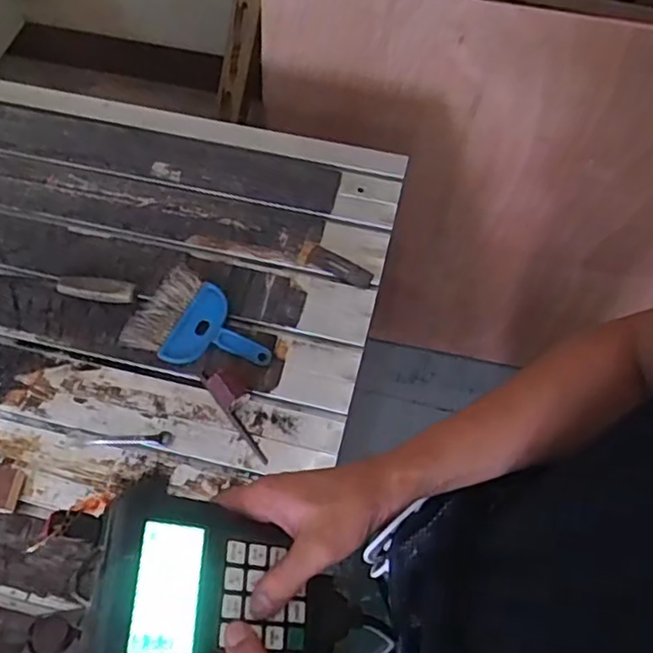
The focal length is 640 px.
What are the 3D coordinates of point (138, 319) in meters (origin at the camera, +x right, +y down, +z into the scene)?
(-0.251, -0.010, 0.852)

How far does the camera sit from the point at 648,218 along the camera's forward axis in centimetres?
130.5

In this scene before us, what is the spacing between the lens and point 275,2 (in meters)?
1.11

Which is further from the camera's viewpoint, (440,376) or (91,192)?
(440,376)

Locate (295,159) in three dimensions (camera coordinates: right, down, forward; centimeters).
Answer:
(-4.9, -26.4, 101.1)

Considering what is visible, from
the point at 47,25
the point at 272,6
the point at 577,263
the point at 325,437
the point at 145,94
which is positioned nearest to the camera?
the point at 325,437

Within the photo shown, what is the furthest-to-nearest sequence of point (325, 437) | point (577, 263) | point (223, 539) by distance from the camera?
point (577, 263), point (325, 437), point (223, 539)

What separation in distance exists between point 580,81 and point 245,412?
2.669 ft

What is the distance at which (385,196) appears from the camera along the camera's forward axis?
98.5 centimetres

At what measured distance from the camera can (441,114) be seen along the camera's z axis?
122.3cm

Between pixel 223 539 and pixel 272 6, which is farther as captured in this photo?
pixel 272 6

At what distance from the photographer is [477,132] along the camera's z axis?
1.23 metres

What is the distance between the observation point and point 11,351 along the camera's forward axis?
858mm

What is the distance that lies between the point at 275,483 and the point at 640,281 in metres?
1.26

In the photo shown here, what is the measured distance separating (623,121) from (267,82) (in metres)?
0.67

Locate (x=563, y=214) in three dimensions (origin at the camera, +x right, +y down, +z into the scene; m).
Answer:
(0.493, -0.232, 1.323)

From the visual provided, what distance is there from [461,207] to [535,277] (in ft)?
0.87

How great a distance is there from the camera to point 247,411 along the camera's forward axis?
82.3 cm

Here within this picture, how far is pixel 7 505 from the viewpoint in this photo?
2.489 ft

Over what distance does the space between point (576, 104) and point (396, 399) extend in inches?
31.24

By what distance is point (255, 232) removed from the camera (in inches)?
37.40

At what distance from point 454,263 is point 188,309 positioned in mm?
771

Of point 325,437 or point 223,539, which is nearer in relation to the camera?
point 223,539
